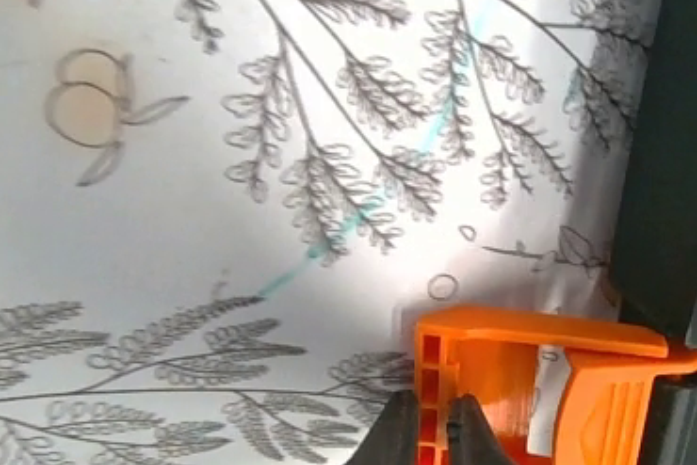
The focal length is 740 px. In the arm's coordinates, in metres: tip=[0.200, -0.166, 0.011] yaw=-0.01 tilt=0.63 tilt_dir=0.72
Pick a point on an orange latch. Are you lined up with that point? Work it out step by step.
Orange latch: at (567, 401)
Where the gripper would land if lowered vertically: (421, 397)
Gap right in the image ≈ 0.018 m
Gap up in the image ≈ 0.008 m
Image right, in the arm's axes = (cos(yaw), sin(yaw)) = (cos(-0.01), sin(-0.01)) = (1.000, -0.010)
Image up, in the arm's axes = (-sin(yaw), cos(yaw)) = (0.010, 1.000)
Move = gap right × image right + gap up × image up = 0.018 × (1.000, -0.010) + 0.008 × (0.010, 1.000) = (0.018, 0.008) m
New position = tip + move = (0.200, -0.166) + (0.018, 0.008) = (0.218, -0.158) m
Distance to move = √(0.018² + 0.008²) = 0.01970 m
Lined up (within 0.02 m)? 0.01970 < 0.02, so yes
